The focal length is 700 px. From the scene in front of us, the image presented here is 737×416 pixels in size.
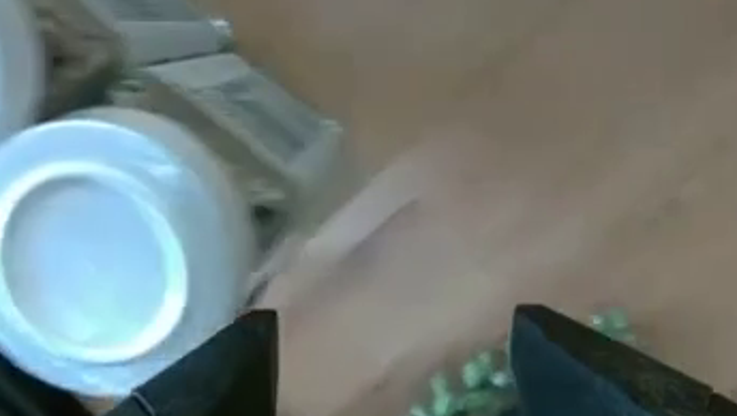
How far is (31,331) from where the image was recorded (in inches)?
4.20

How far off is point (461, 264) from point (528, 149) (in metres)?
0.05

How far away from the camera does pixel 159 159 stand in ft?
0.34

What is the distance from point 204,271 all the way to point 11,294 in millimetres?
31

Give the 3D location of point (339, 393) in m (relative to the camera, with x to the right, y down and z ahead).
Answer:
(-0.012, 0.073, 0.273)

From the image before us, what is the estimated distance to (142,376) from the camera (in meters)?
0.11

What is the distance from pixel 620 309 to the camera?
0.838 ft

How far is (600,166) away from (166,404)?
0.20 metres

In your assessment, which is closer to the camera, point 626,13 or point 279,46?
point 279,46

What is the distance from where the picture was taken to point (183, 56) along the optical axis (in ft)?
0.51

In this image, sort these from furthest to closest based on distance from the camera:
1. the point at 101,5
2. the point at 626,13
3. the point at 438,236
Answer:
1. the point at 438,236
2. the point at 626,13
3. the point at 101,5

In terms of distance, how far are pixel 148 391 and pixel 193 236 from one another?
0.111 feet

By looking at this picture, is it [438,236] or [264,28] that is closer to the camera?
[264,28]

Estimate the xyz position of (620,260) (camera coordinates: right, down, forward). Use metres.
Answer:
(0.088, 0.019, 0.251)

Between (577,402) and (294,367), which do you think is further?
(294,367)

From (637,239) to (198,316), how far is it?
7.30 inches

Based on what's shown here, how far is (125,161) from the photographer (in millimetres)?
101

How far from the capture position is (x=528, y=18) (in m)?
0.23

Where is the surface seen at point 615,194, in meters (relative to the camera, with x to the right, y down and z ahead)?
(0.085, -0.005, 0.245)

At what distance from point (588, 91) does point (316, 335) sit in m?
0.13

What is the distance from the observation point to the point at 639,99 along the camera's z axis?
9.31 inches

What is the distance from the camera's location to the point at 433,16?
192mm

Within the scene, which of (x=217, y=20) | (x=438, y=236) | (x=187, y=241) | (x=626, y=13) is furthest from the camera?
(x=438, y=236)
